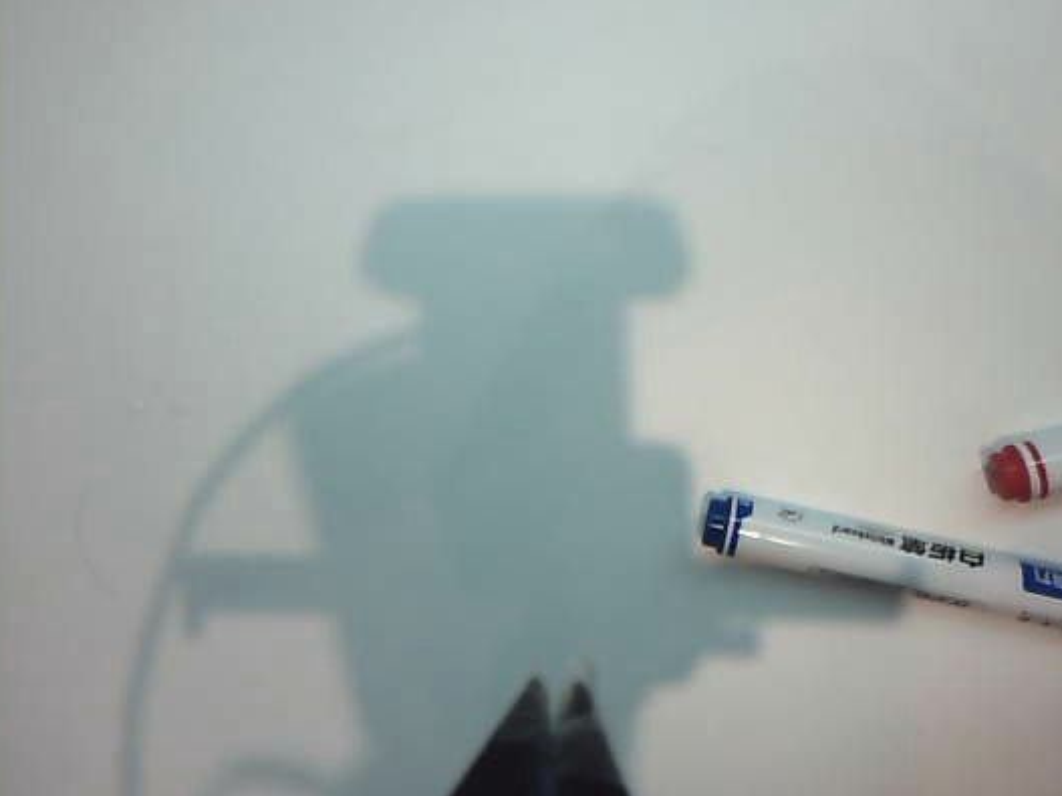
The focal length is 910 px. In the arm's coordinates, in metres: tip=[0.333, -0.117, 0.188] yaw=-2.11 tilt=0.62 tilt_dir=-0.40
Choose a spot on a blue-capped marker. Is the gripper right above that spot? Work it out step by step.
Blue-capped marker: at (750, 528)
Going straight down, the gripper lands at: (664, 554)
Offset right in the picture: about 0.023 m
Offset up in the picture: about 0.009 m
Picture right, in the arm's axes = (cos(yaw), sin(yaw)) = (cos(-2.11), sin(-2.11)) = (-0.513, -0.858)
Picture up, in the arm's axes = (-sin(yaw), cos(yaw)) = (0.858, -0.513)
Move = offset right * picture right + offset up * picture up = 0.023 * (-0.513, -0.858) + 0.009 * (0.858, -0.513) = (-0.004, -0.024) m
Target = tip + move = (0.333, -0.117) + (-0.004, -0.024) = (0.329, -0.141) m
Distance to move = sqrt((-0.004)^2 + (-0.024)^2) = 0.024 m
Lined up (within 0.02 m)? 0.024 >= 0.02, so no
